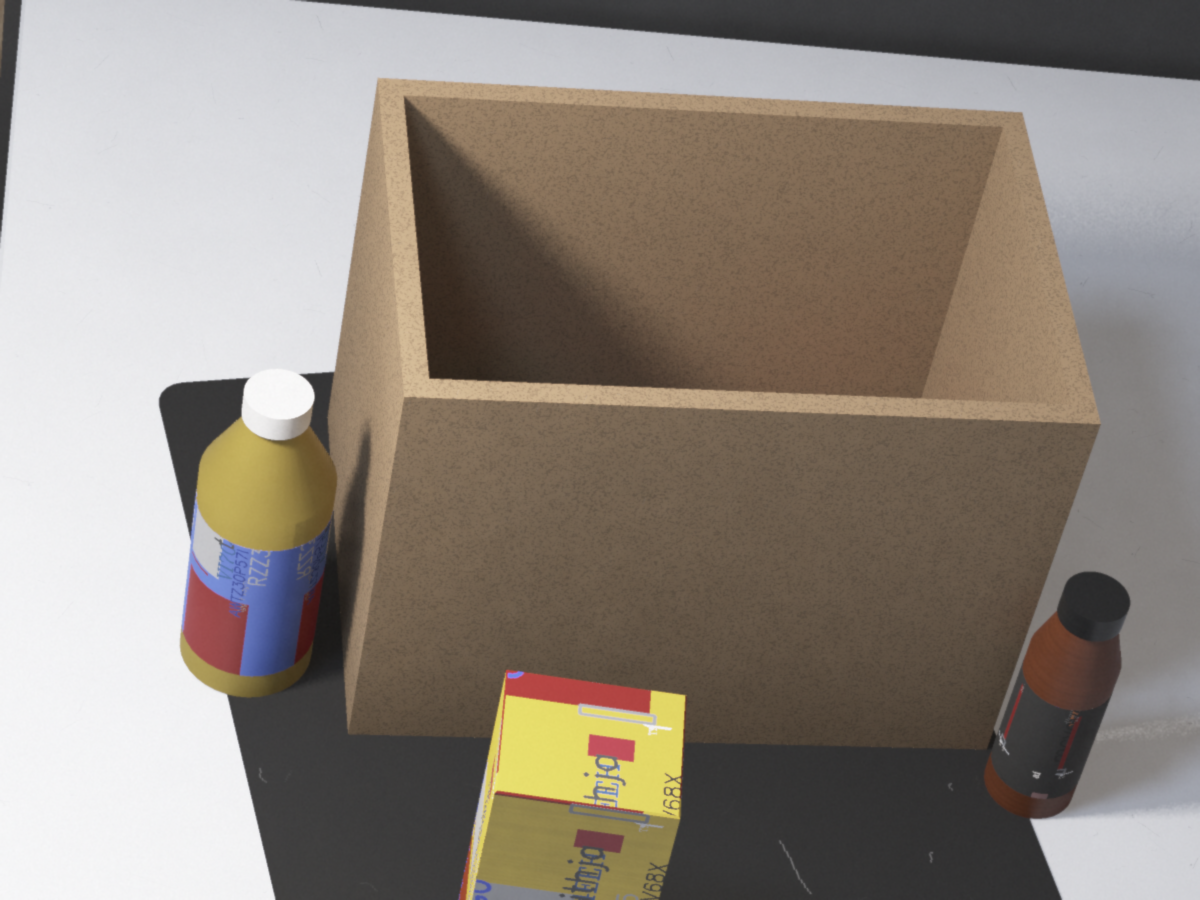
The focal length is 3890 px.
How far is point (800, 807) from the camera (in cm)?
177.7
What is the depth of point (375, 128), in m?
1.747
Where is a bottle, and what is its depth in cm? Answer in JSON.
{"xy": [1059, 699], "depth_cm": 173.5}
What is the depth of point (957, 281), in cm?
185.8
